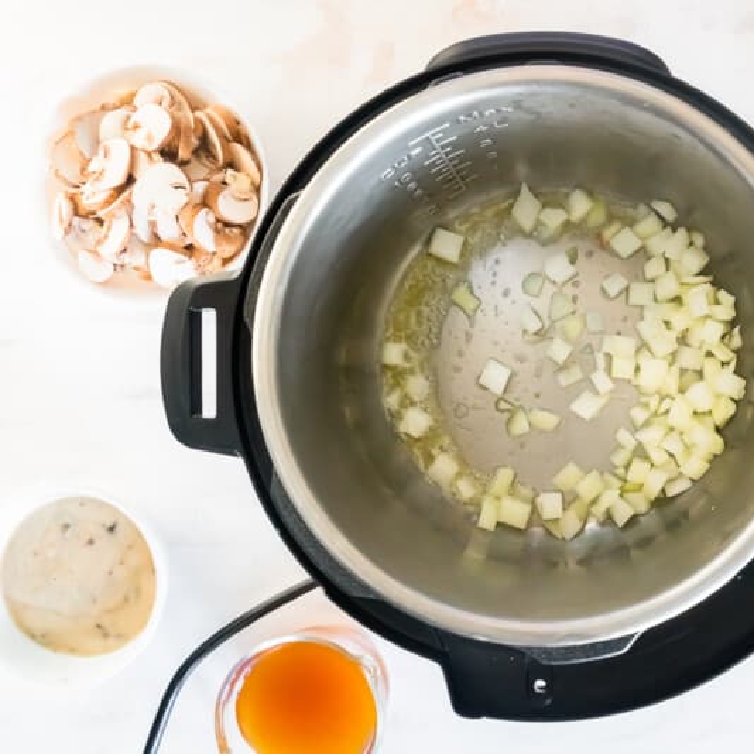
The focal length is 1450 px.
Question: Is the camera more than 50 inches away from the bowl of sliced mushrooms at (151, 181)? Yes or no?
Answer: No.

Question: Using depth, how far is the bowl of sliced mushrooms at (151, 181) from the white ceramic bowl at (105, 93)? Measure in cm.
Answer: Approximately 5.7 centimetres.

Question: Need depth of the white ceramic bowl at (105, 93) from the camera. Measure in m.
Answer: Approximately 0.714 metres.

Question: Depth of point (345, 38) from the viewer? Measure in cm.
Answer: Approximately 73.1 centimetres.

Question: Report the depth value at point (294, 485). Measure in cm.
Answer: Approximately 62.9 centimetres.

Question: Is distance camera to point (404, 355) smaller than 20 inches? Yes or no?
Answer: No.

